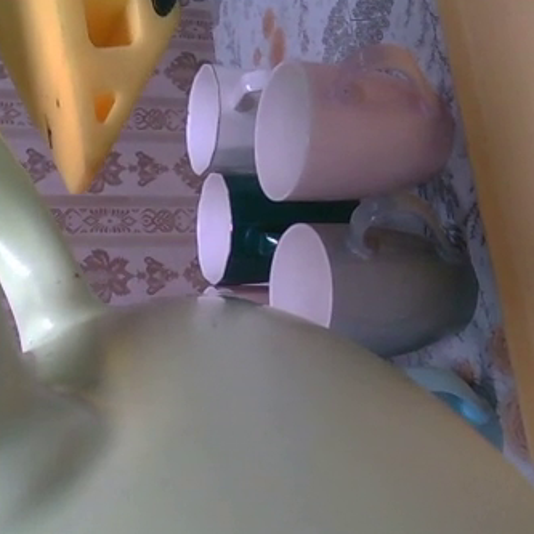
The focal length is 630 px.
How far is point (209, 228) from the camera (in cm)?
49.6
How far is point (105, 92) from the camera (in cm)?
11.8
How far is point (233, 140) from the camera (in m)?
0.46
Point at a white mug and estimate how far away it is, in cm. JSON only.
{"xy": [225, 93], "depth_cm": 45.3}
